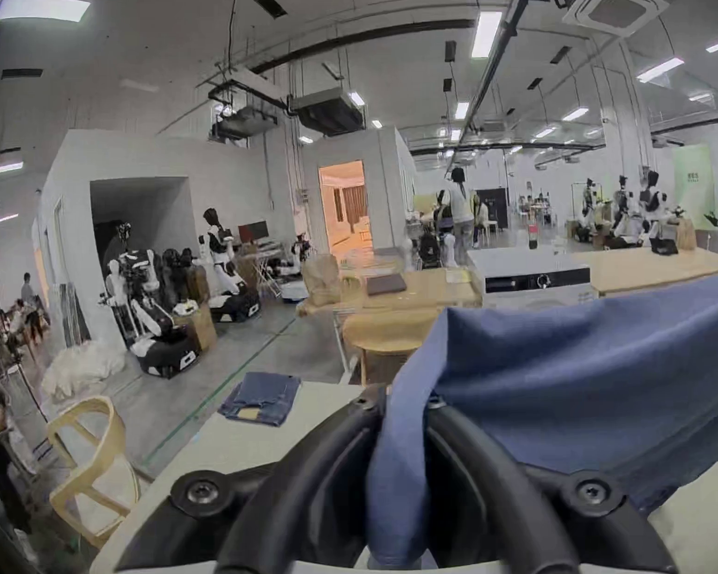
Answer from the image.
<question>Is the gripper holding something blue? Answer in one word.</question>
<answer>Yes</answer>
<question>I want to know how far the washing machine at (535, 284) is from the camera. Use m. Just the number.</question>
<answer>1.03</answer>
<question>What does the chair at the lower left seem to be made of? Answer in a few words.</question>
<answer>Light-coloured wood</answer>
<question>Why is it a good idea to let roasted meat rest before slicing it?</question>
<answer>Resting lets the juices settle back into the meat, so it stays moist when cut.</answer>
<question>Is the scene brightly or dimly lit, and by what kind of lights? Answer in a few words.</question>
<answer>Brightly lit by ceiling lights</answer>
<question>How far is the washing machine at (535, 284) from the spot at pixel (373, 130)? Use m. Just the number.</question>
<answer>5.61</answer>
